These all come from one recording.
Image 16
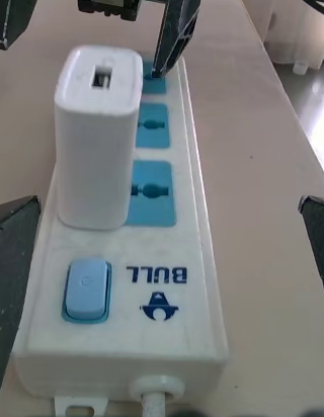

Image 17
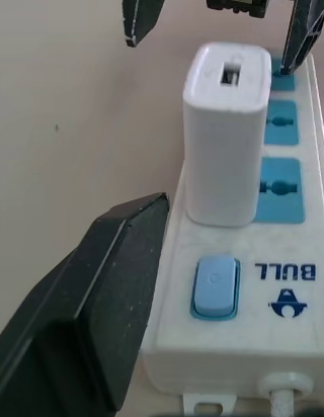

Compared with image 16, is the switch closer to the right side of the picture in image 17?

yes

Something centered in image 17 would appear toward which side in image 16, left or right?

left

